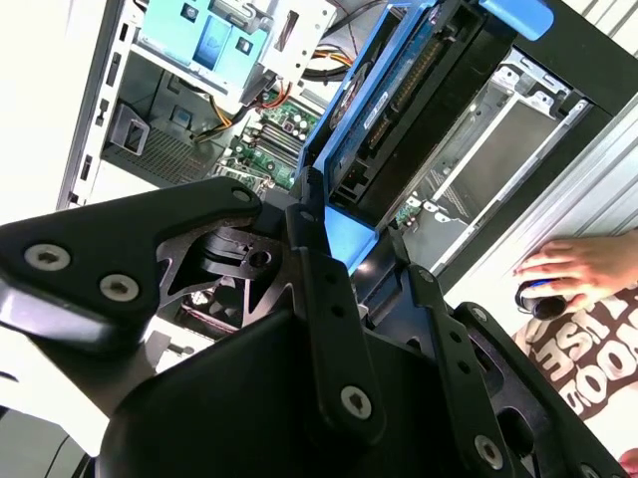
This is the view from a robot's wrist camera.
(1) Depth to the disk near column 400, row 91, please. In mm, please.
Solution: 130mm
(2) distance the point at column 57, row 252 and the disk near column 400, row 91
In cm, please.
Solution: 10.8cm
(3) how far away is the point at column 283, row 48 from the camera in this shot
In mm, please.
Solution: 291mm
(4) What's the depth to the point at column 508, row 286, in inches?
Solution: 23.1in
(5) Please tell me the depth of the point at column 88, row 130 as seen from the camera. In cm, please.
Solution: 32.3cm
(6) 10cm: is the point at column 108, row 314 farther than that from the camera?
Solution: no
